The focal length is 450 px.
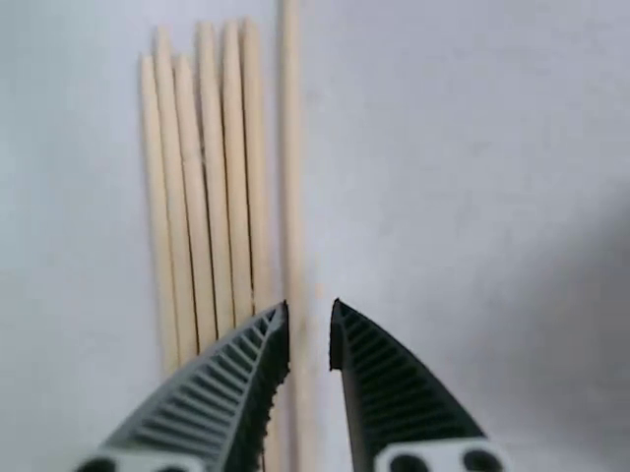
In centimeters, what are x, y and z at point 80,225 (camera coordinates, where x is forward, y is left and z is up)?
(15.2, 7.7, 0.2)

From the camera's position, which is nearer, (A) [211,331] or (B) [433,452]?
(B) [433,452]

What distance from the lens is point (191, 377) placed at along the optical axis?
10.1 cm

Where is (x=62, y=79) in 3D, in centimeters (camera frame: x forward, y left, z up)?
(14.3, 7.8, 4.9)

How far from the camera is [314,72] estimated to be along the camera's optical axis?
0.138 metres

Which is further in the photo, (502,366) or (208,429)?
(502,366)

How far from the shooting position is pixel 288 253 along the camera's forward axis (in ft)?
0.485

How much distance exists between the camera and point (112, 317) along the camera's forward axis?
15.8 cm

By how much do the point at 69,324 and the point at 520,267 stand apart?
154 mm

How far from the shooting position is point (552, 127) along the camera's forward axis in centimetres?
13.7

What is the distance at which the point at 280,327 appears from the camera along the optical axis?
122 mm

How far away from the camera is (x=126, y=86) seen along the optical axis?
0.142 meters

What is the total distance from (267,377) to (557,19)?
0.131 meters

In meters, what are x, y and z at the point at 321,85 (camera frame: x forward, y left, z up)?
(0.138, -0.004, 0.046)

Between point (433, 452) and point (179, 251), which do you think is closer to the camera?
point (433, 452)

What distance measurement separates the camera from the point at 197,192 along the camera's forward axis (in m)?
0.147

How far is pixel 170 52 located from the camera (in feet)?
0.460

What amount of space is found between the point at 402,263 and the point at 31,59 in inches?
5.32

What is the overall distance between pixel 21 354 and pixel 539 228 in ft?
0.602

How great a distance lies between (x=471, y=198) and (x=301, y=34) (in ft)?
0.238

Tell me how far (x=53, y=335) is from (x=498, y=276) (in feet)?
0.507
